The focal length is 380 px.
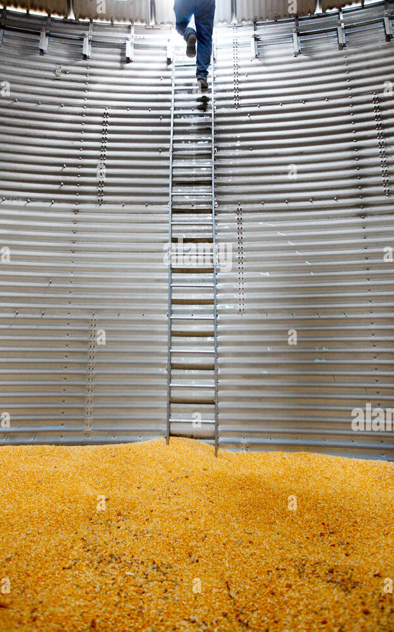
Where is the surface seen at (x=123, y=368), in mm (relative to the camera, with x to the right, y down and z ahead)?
(-882, 610, 4656)

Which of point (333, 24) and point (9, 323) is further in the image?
point (333, 24)

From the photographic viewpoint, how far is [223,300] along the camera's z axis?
189 inches

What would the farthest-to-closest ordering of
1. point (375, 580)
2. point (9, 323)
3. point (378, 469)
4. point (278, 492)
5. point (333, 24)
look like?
point (333, 24) → point (9, 323) → point (378, 469) → point (278, 492) → point (375, 580)

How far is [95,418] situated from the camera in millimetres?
4571

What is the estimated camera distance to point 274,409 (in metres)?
4.52

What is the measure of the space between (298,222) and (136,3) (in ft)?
15.5

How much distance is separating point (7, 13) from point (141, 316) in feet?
17.8

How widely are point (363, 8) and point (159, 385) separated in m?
6.49

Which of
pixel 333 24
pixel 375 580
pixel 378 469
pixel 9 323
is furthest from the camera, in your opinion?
pixel 333 24

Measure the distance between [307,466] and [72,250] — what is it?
3.75 meters

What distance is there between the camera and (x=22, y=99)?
17.8ft

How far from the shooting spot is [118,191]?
16.9 feet

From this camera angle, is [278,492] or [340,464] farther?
[340,464]

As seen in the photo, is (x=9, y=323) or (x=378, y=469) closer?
(x=378, y=469)

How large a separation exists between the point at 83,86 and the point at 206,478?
5.67 metres

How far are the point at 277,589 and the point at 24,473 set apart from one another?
2.48 metres

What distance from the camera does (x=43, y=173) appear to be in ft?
17.0

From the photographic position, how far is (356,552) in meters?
2.44

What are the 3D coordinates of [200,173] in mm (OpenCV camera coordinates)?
(48, -2011, 5215)

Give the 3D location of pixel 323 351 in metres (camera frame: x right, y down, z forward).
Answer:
(1.50, 0.40, 4.60)

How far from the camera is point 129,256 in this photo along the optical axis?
497 cm

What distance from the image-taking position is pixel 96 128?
5.43m
